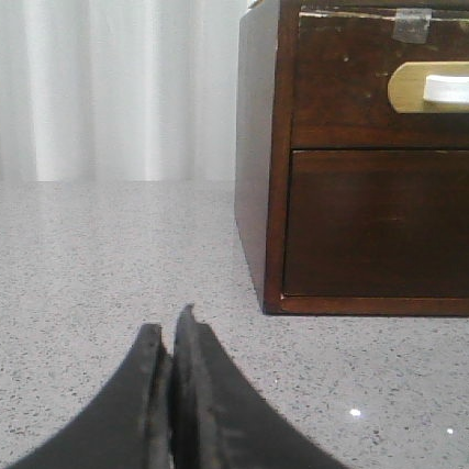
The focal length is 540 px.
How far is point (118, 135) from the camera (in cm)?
76.1
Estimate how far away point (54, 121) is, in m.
0.75
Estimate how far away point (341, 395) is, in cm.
28.6
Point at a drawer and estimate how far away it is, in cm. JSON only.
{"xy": [412, 224], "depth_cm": 34.9}
